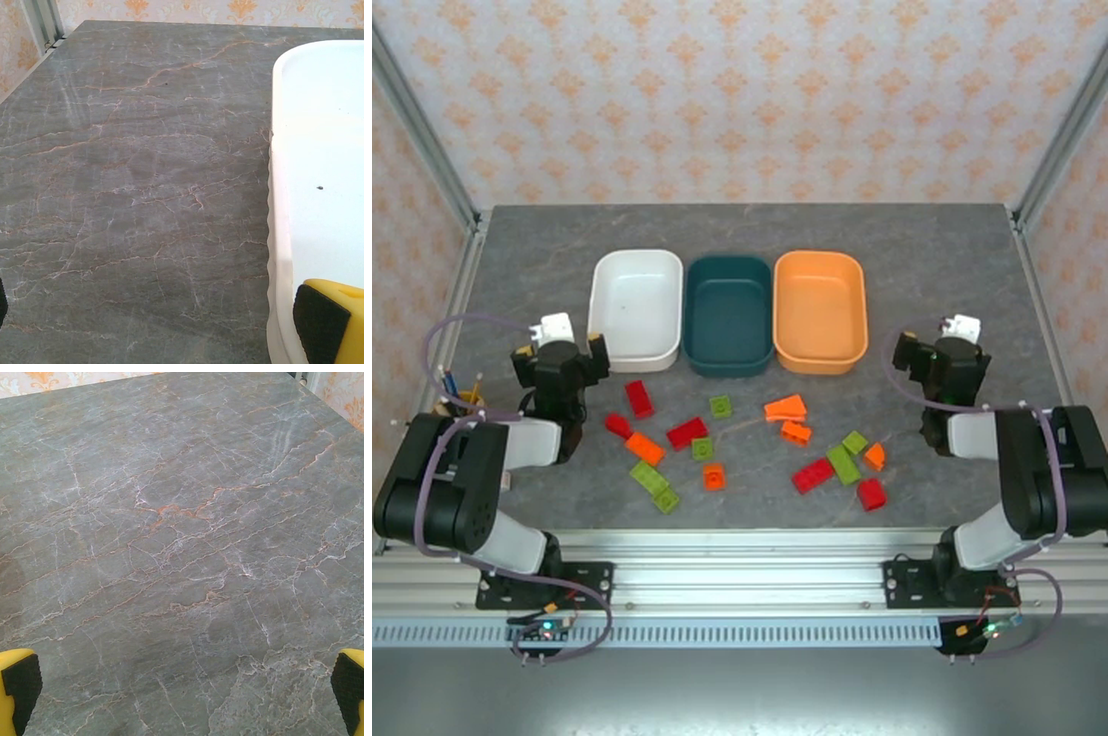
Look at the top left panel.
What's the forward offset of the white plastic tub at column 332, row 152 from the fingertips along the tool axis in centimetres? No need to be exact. Approximately 15 centimetres
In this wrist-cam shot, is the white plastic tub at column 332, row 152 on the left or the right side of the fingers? Right
